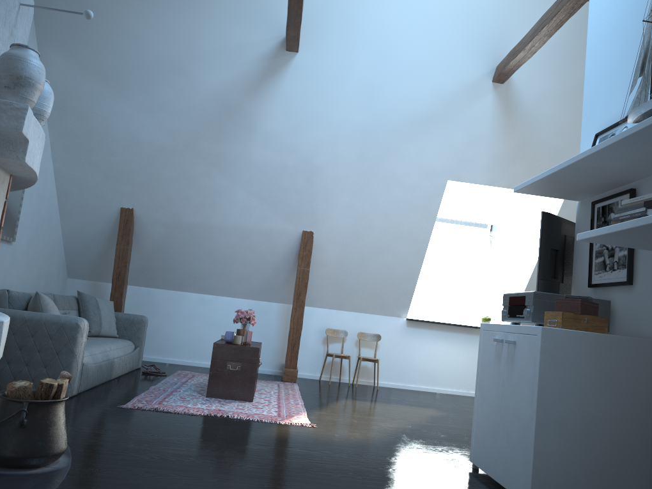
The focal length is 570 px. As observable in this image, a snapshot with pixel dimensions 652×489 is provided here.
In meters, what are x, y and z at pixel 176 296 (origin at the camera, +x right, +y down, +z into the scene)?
(-2.00, 0.70, 7.58)

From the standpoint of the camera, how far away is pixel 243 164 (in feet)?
21.5

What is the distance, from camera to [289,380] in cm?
698

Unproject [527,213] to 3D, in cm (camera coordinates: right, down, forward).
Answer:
(276, -43, 775)

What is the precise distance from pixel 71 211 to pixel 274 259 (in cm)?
254

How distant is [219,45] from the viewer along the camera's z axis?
581 centimetres

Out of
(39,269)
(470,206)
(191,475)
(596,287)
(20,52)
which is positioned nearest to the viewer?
(20,52)

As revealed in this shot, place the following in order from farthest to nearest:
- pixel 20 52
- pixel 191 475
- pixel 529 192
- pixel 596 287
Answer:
pixel 529 192
pixel 596 287
pixel 191 475
pixel 20 52

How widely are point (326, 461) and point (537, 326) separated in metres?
1.45

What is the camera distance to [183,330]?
754 centimetres

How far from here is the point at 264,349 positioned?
25.0 ft

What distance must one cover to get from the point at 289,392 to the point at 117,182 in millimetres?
3165

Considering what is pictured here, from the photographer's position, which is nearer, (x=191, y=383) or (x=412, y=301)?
(x=191, y=383)

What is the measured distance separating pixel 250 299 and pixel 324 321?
1042 millimetres

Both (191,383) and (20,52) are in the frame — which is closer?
(20,52)

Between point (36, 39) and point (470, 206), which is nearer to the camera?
point (36, 39)

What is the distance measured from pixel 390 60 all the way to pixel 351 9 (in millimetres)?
654

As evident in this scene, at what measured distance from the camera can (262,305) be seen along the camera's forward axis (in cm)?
767

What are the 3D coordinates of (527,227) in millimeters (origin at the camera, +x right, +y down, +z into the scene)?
(2735, -234, 7689)

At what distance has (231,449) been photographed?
3380 mm

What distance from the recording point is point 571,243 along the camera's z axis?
156 inches

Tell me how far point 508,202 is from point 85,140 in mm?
5237

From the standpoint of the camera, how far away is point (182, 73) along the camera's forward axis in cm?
597
